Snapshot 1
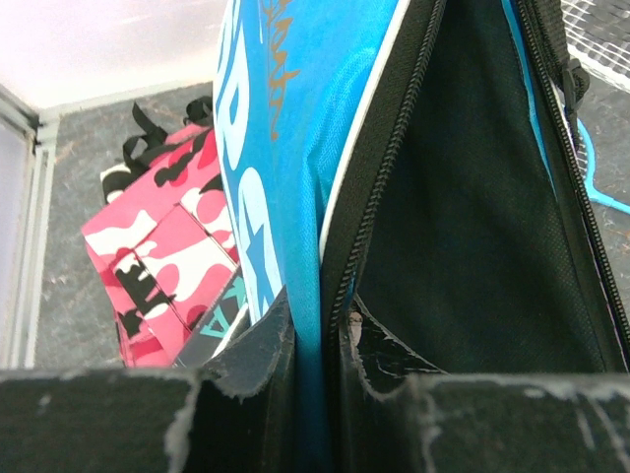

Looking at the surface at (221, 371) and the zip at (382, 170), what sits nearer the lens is the surface at (221, 371).
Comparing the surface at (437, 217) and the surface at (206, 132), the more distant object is the surface at (206, 132).
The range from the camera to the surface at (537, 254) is 188 mm.
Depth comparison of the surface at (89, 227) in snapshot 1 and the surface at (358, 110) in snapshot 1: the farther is the surface at (89, 227) in snapshot 1.
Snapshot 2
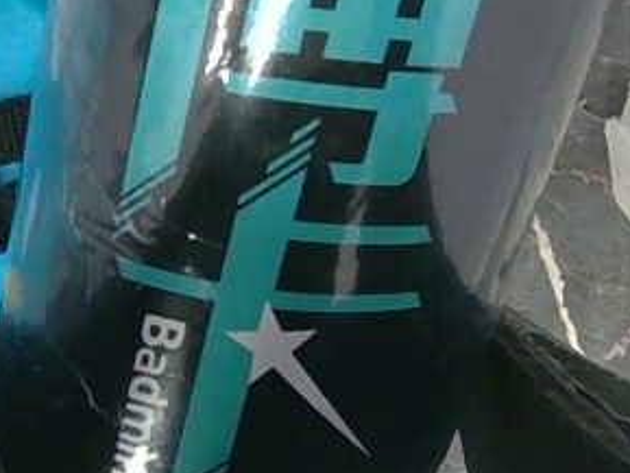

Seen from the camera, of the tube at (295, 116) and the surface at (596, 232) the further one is the surface at (596, 232).
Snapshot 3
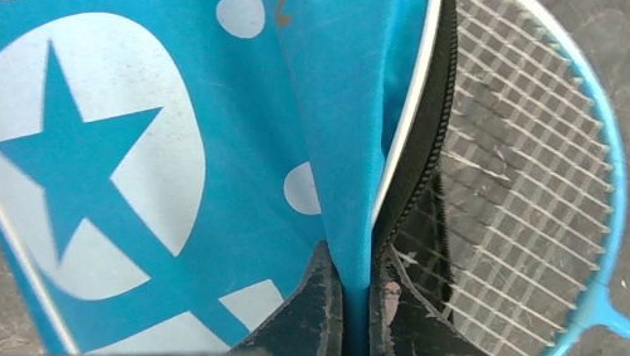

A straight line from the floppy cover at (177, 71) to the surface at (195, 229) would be 61 mm long.
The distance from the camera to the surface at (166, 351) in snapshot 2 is 101 mm.
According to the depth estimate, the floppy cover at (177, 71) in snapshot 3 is 217 mm from the camera.
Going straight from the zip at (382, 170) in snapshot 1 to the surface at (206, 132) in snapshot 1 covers 398 mm.
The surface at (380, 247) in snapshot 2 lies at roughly 100 mm from the camera.
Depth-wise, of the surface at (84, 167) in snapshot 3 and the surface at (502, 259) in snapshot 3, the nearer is the surface at (84, 167) in snapshot 3.
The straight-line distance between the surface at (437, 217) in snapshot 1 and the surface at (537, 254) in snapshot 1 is 54 mm.
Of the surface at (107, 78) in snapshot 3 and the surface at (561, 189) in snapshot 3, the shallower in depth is the surface at (107, 78) in snapshot 3.
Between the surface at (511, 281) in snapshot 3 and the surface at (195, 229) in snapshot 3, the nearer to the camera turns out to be the surface at (195, 229) in snapshot 3.
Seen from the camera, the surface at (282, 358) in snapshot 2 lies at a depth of 102 mm.
